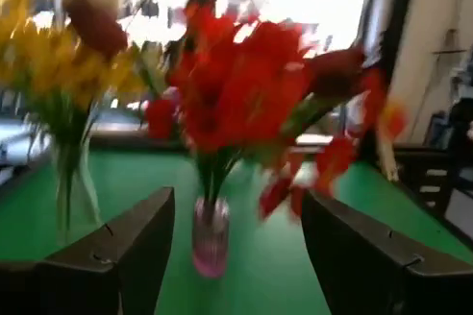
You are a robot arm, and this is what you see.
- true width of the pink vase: 44 mm
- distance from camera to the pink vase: 365 mm
